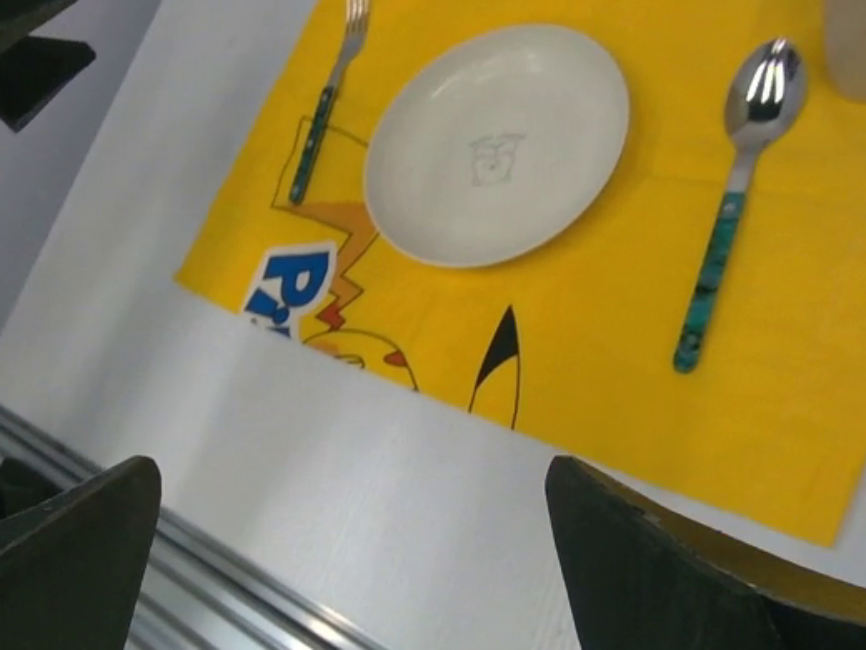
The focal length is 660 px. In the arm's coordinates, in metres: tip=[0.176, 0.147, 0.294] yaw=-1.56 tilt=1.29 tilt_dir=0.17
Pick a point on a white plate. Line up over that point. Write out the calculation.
White plate: at (498, 144)
Spot straight below the gripper: (581, 569)
Error right in the picture ≈ -0.023 m
Error up in the picture ≈ 0.308 m
Picture right, in the arm's axes = (cos(yaw), sin(yaw)) = (cos(-1.56), sin(-1.56)) = (0.011, -1.000)
Picture up, in the arm's axes = (-sin(yaw), cos(yaw)) = (1.000, 0.011)
Move = error right × picture right + error up × picture up = -0.023 × (0.011, -1.000) + 0.308 × (1.000, 0.011) = (0.308, 0.026) m
Target = tip + move = (0.176, 0.147) + (0.308, 0.026) = (0.484, 0.173) m
Distance to move = √(0.308² + 0.026²) = 0.309 m
Lined up before the move (within 0.02 m)? 0.309 ≥ 0.02, so no
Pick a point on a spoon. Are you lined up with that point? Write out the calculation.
Spoon: at (765, 99)
Spot straight below the gripper: (581, 569)
Error right in the picture ≈ 0.145 m
Error up in the picture ≈ 0.265 m
Picture right, in the arm's axes = (cos(yaw), sin(yaw)) = (cos(-1.56), sin(-1.56)) = (0.011, -1.000)
Picture up, in the arm's axes = (-sin(yaw), cos(yaw)) = (1.000, 0.011)
Move = error right × picture right + error up × picture up = 0.145 × (0.011, -1.000) + 0.265 × (1.000, 0.011) = (0.267, -0.142) m
Target = tip + move = (0.176, 0.147) + (0.267, -0.142) = (0.443, 0.005) m
Distance to move = √(0.267² + (-0.142)²) = 0.302 m
Lined up (within 0.02 m)? 0.302 ≥ 0.02, so no
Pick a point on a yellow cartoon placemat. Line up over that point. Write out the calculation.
Yellow cartoon placemat: at (552, 344)
Spot straight below the gripper: (581, 569)
Error right in the picture ≈ -0.002 m
Error up in the picture ≈ 0.143 m
Picture right, in the arm's axes = (cos(yaw), sin(yaw)) = (cos(-1.56), sin(-1.56)) = (0.011, -1.000)
Picture up, in the arm's axes = (-sin(yaw), cos(yaw)) = (1.000, 0.011)
Move = error right × picture right + error up × picture up = -0.002 × (0.011, -1.000) + 0.143 × (1.000, 0.011) = (0.143, 0.004) m
Target = tip + move = (0.176, 0.147) + (0.143, 0.004) = (0.319, 0.151) m
Distance to move = √(0.143² + 0.004²) = 0.143 m
Lined up before the move (within 0.02 m)? 0.143 ≥ 0.02, so no
